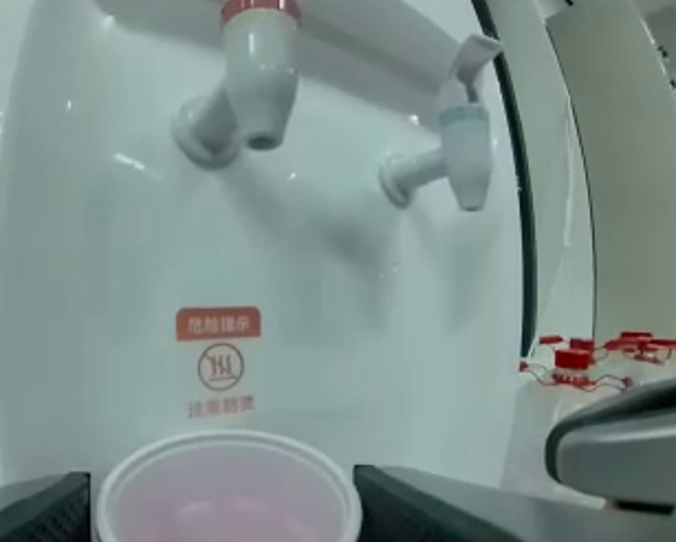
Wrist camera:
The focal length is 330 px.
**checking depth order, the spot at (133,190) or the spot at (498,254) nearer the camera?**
Closer: the spot at (133,190)

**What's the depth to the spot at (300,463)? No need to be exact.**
The camera is 11 cm from the spot at (300,463).

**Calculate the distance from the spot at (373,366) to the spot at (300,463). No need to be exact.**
Best guess: 7 cm.

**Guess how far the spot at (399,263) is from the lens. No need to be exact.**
It's about 19 cm away.

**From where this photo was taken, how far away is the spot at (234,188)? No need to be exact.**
13 cm.

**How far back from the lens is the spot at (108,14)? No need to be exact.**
Close to 9 cm.

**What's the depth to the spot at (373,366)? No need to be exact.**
17 cm.

